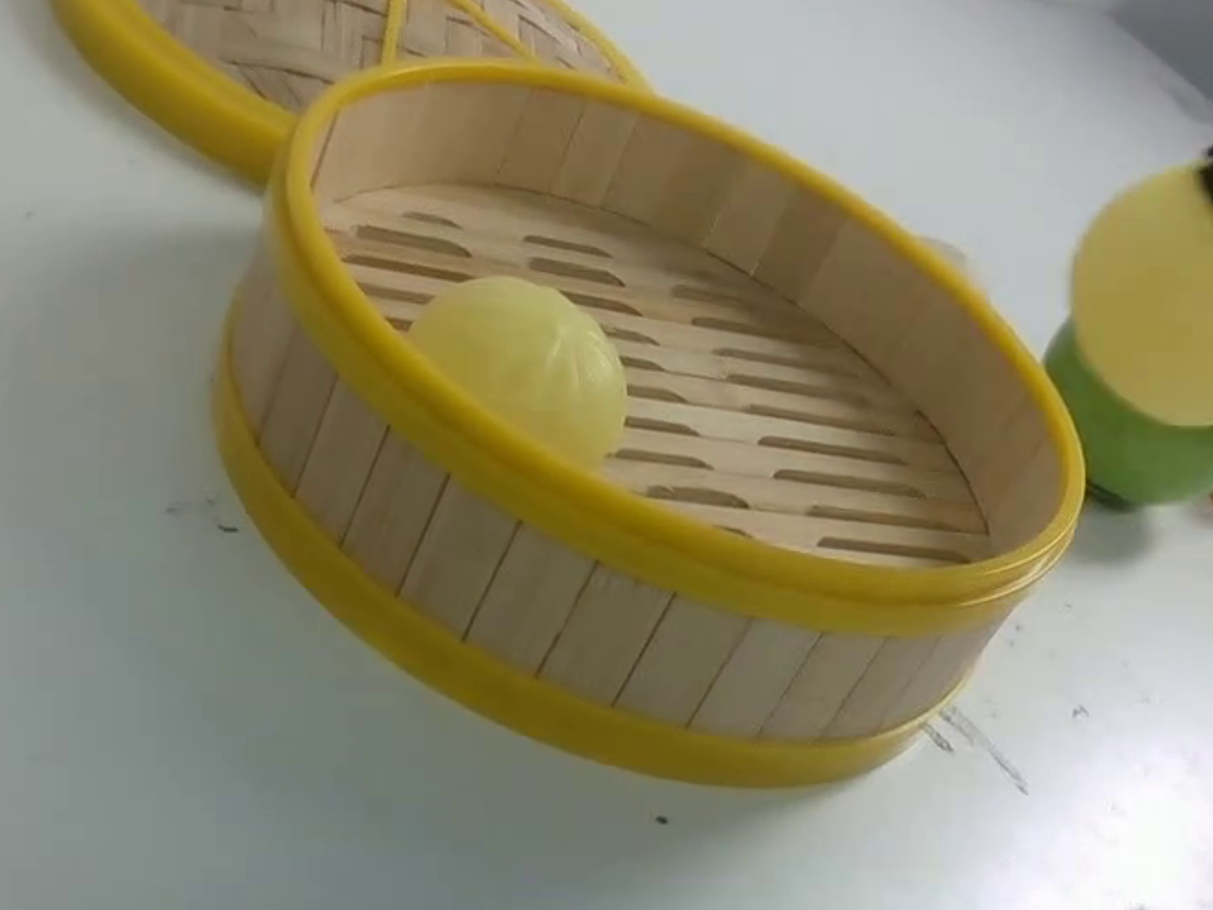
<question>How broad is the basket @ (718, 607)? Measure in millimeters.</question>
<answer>192</answer>
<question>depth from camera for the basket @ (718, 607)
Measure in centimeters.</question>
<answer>35.2</answer>
